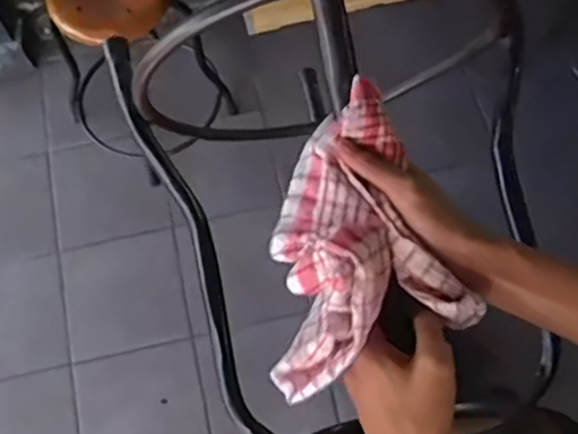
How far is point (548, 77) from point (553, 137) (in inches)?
6.06

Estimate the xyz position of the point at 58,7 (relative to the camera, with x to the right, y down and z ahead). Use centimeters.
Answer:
(-46.1, -41.9, 130.8)

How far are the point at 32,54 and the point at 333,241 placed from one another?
1.546 meters

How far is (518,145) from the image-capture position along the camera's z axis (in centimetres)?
171.0

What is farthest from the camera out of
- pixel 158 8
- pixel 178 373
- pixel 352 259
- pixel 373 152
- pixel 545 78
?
pixel 545 78

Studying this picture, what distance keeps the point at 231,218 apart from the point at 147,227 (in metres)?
0.204

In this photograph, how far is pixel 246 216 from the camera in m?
1.503

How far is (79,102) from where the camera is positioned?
1.637 metres

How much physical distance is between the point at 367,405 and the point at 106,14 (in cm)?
110.2

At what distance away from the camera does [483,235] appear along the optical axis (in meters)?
0.469

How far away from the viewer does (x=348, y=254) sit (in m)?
0.427

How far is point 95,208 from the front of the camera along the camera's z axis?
157.3 centimetres

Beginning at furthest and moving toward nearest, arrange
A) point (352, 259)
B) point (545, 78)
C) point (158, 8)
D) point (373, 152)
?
1. point (545, 78)
2. point (158, 8)
3. point (373, 152)
4. point (352, 259)

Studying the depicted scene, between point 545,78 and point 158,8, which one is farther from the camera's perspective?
point 545,78

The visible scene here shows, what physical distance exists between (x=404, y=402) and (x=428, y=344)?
4.2 centimetres

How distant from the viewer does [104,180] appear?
62.17 inches

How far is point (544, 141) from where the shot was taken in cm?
169.6

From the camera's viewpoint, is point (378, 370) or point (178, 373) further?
point (178, 373)

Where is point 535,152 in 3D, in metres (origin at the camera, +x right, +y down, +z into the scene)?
(0.645, -0.169, 1.708)

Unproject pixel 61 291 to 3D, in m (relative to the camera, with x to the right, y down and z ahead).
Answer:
(-0.536, 0.175, 1.533)

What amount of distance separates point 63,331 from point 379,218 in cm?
122.0

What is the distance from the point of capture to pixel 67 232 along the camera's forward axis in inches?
62.07

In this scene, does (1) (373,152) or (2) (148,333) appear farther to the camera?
(2) (148,333)
